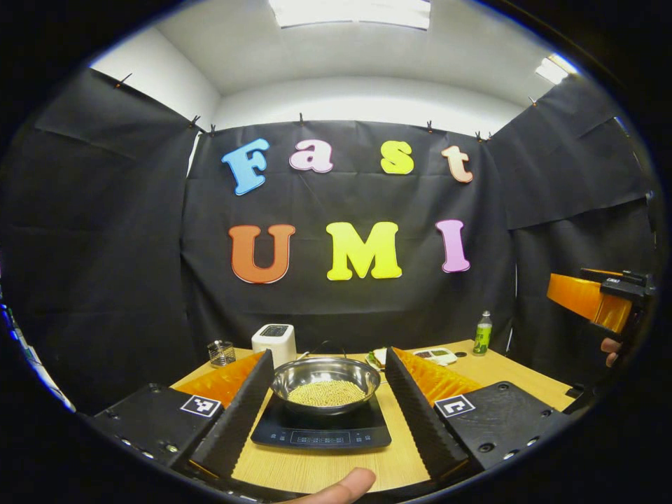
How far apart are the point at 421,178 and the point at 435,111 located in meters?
0.789

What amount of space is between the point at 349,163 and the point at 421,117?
0.747 metres

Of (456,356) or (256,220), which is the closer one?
(456,356)

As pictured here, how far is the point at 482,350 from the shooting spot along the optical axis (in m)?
0.628

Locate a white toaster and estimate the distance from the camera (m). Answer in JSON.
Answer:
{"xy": [274, 341], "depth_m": 0.643}

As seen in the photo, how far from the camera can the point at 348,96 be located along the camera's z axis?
4.088ft

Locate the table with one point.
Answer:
(323,469)

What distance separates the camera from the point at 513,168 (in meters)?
0.897

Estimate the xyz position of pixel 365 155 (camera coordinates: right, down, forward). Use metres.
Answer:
(0.162, -0.598, 1.115)

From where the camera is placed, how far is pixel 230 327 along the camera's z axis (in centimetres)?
92.6

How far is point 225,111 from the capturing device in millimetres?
1218

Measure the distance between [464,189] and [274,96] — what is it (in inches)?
60.55

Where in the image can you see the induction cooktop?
(322, 433)

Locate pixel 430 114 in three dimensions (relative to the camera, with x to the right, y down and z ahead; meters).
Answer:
(0.685, -1.135, 1.223)

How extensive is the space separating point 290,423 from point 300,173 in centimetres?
115.0

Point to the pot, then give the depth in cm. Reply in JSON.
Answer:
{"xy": [325, 382], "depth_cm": 53.7}

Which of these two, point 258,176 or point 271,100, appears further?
point 271,100

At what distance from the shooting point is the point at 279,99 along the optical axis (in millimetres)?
1256

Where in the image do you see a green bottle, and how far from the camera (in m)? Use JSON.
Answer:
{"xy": [483, 333], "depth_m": 0.647}

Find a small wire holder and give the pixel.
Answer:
(222, 352)

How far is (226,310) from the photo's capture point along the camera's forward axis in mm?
927

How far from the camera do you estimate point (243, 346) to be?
3.017 feet

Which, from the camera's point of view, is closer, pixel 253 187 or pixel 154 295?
pixel 154 295
